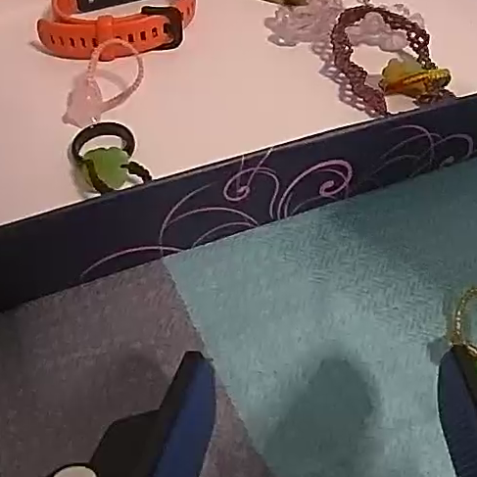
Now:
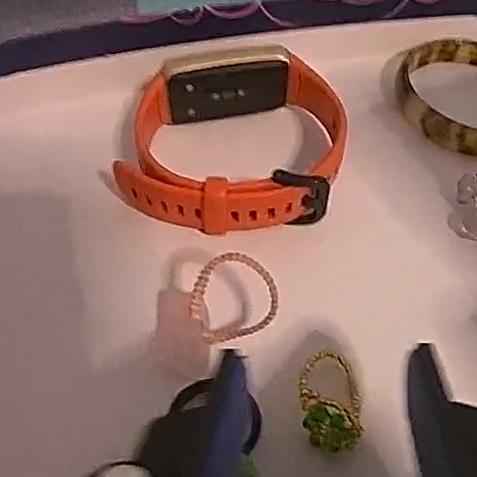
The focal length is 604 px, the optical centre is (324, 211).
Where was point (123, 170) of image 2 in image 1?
[43, 23]
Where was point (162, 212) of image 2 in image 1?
[71, 47]
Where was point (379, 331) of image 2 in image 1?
[219, 95]
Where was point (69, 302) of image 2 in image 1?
[7, 107]
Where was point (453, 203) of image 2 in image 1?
[273, 28]
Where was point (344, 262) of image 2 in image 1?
[196, 64]
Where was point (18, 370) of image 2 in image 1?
out of view
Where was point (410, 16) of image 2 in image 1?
out of view
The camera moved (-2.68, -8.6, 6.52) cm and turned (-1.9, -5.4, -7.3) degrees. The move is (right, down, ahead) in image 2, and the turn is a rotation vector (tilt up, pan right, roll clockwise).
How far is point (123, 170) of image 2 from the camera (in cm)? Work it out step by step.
Match in image 1: (43, 23)
Lens distortion: too large to triangulate
Depth by eye ≈ 16.5 cm
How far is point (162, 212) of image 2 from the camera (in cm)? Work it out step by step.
Match in image 1: (71, 47)
Lens distortion: too large to triangulate
Depth by eye ≈ 16.9 cm
